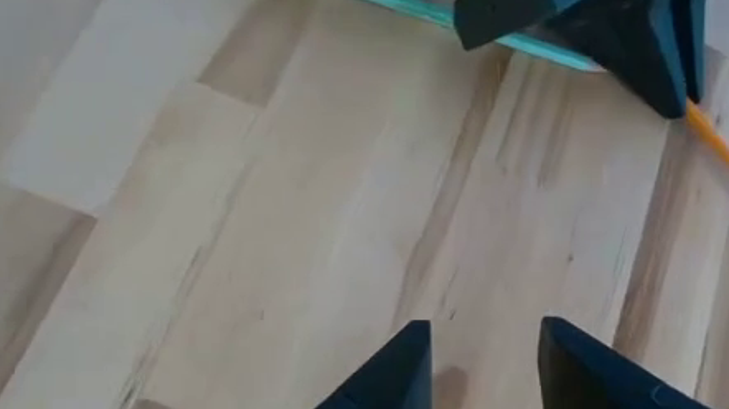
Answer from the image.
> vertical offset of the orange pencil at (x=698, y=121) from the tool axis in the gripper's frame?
The gripper should go 2 centimeters up.
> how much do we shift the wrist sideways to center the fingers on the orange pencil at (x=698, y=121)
Maybe 12 centimeters right.
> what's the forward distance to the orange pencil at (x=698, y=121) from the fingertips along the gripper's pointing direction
18 centimeters from the fingertips.
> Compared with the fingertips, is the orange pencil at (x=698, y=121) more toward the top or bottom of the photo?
The orange pencil at (x=698, y=121) is nearer the top of the photo than the fingertips.
